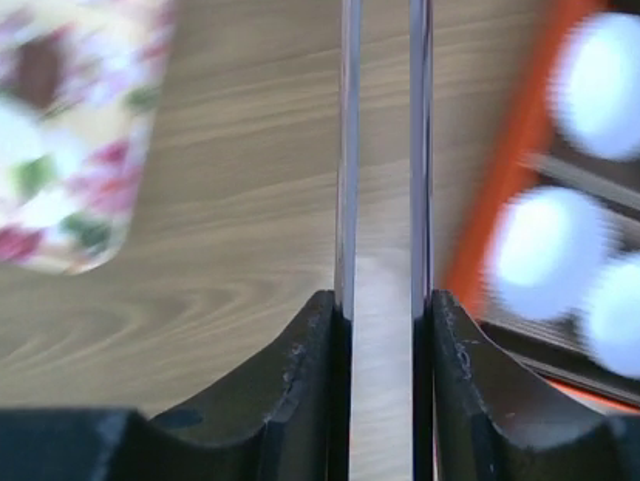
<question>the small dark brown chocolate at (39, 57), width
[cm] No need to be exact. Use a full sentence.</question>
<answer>The real-world width of the small dark brown chocolate at (39, 57) is close to 2 cm.</answer>
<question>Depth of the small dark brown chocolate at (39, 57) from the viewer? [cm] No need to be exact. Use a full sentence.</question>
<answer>The z-distance from the camera to the small dark brown chocolate at (39, 57) is 31 cm.</answer>
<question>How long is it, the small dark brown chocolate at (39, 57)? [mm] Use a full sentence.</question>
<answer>The length of the small dark brown chocolate at (39, 57) is about 36 mm.</answer>
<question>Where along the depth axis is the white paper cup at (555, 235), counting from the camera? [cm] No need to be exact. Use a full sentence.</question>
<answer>Seen from the camera, the white paper cup at (555, 235) lies at a depth of 32 cm.</answer>
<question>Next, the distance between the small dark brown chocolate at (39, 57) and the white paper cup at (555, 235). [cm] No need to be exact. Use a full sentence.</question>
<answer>The segment joining the small dark brown chocolate at (39, 57) and the white paper cup at (555, 235) has a length of 29 cm.</answer>
